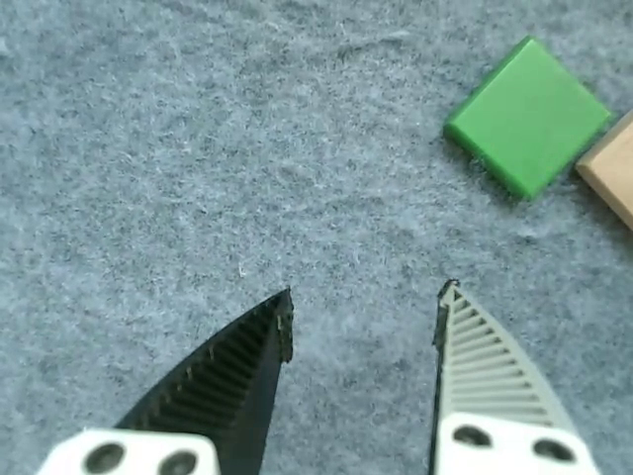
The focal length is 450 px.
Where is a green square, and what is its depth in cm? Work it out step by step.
Location: (528, 113)
Endpoints: (485, 81), (569, 163)
Span in the image = √((569 - 485)² + (163 - 81)²) = 117 px
Real span ≈ 3.5 cm
Depth = focal length × real span / span in the image = 450 × 3.5 / 117 = 13.5 cm
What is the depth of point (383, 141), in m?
0.144
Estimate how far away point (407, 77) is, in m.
0.142
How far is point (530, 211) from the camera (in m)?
0.145
